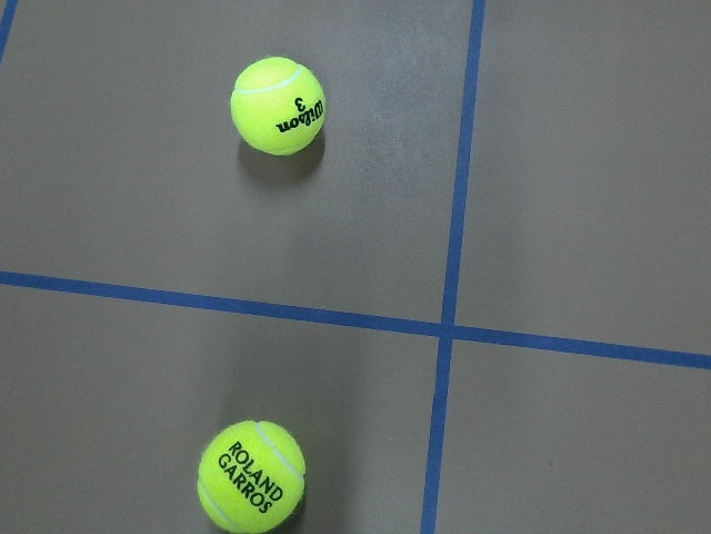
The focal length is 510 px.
Now determine: the Wilson tennis ball located at 279,106 or the point at 81,235, which is farther from the camera? Answer in a sentence.

The point at 81,235, it's more distant.

Now determine: the point at 500,66 or the point at 691,456, which is farther from the camera? Answer in a sentence.

The point at 500,66, it's more distant.

what is distance between the Wilson tennis ball located at 279,106 and the point at 452,296
(in centimeters) Tell me briefly.

approx 18.6 cm

What distance is the point at 220,364 from the camera at in centimeters? Answer in a sentence.

The point at 220,364 sits about 38.6 cm away.

Tell me the distance from the camera to the point at 328,510. (in centimeters) Tell me briefly.

About 36.5 cm from the camera.

What is the distance between the camera and the point at 452,296 in centimeters? Tell me briefly.

Estimated at 38.8 cm.

Depth to the point at 470,445, please. (in centimeters) Tell me briefly.

Depth: 36.9 cm.

